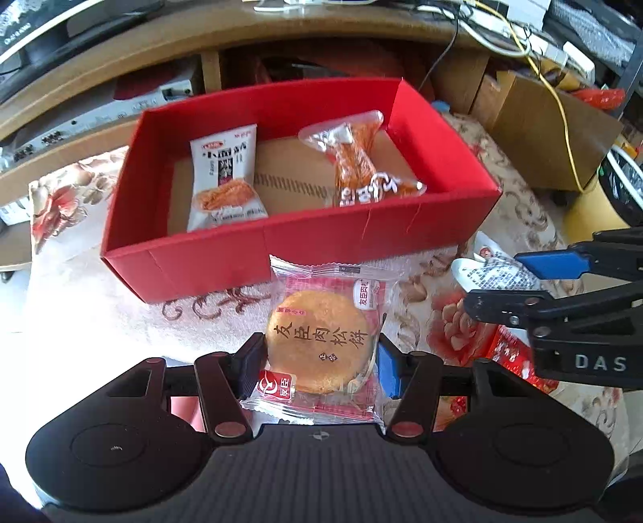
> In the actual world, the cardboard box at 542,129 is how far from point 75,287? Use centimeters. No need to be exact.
68 centimeters
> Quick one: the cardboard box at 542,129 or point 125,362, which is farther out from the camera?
The cardboard box at 542,129
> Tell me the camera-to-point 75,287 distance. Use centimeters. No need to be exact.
20 centimeters
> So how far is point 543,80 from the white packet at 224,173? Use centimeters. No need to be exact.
48 centimeters
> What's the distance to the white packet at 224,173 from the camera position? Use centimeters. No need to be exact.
24 centimeters
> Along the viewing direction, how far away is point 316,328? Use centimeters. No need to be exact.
13 centimeters
